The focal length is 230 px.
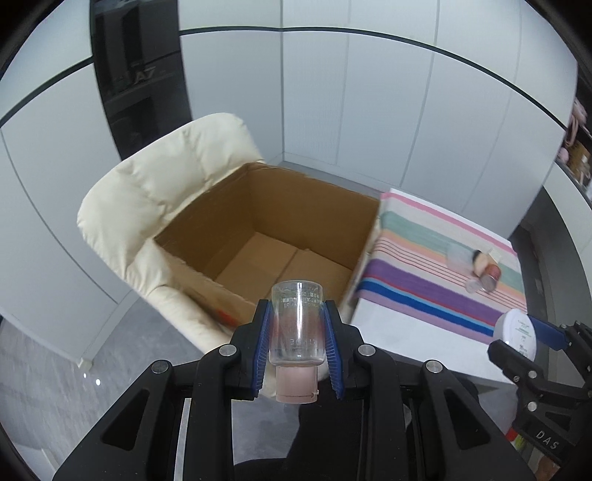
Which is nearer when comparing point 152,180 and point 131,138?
point 152,180

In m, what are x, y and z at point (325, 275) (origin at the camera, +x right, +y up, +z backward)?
(0.073, -0.058, -0.536)

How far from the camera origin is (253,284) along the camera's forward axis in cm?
51.5

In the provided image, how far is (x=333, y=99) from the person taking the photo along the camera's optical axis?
1151 millimetres

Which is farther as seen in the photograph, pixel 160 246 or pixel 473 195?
pixel 473 195

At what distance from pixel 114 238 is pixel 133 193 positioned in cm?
10.6

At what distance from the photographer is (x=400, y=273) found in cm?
49.5

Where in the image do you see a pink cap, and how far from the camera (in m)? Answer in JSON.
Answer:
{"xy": [296, 385], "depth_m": 0.106}

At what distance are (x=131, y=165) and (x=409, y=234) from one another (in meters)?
0.717

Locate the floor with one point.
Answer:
(44, 370)

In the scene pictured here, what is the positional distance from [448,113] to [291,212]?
3.647ft

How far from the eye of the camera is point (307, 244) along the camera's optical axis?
22.19 inches

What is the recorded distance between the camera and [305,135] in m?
1.451

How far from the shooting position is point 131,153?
0.637 metres

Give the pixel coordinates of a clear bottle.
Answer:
[296, 322]

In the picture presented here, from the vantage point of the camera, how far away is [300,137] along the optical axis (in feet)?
4.842

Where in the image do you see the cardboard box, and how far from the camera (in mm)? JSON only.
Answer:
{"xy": [258, 236], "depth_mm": 612}

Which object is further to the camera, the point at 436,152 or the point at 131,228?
the point at 436,152

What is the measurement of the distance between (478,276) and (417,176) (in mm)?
961

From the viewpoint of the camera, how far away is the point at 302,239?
0.561 metres

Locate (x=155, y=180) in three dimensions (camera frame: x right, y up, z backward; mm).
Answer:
(-312, 159, -425)
